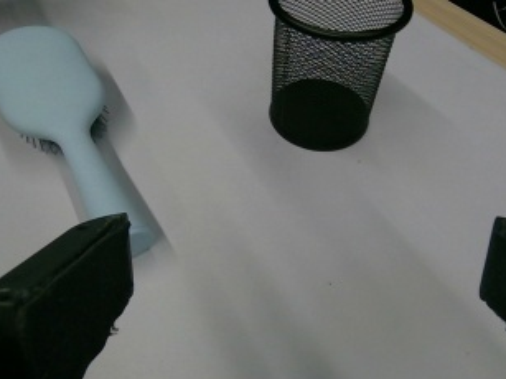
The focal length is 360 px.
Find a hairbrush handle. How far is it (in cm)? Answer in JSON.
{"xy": [106, 200], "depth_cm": 21.4}
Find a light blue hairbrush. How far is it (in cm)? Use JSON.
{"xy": [45, 86], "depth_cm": 25.9}
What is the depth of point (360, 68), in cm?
22.4
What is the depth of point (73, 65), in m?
0.27
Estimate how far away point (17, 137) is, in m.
0.28
